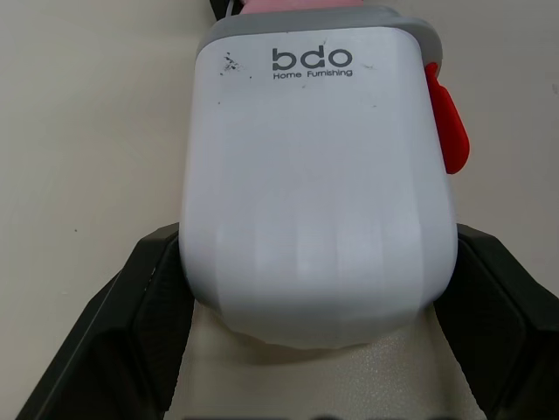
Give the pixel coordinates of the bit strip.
not in this picture
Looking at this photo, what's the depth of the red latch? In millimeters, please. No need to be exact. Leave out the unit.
96
